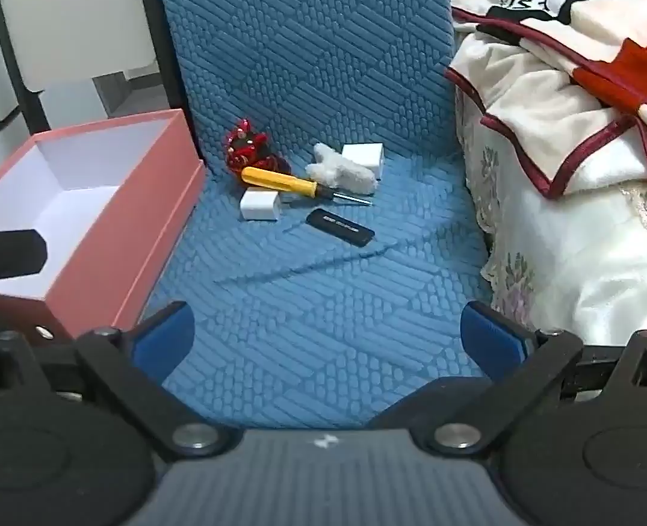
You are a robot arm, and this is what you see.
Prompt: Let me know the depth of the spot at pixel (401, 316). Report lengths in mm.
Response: About 399 mm.

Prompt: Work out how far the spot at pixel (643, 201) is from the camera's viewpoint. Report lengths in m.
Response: About 0.221 m.

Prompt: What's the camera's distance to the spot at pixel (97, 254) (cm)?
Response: About 39.5 cm.

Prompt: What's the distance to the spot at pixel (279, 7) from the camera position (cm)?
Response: About 47.6 cm.

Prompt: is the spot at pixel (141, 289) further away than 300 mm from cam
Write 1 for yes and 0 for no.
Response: 1

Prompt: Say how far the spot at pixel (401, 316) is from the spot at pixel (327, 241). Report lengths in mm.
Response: About 136 mm.

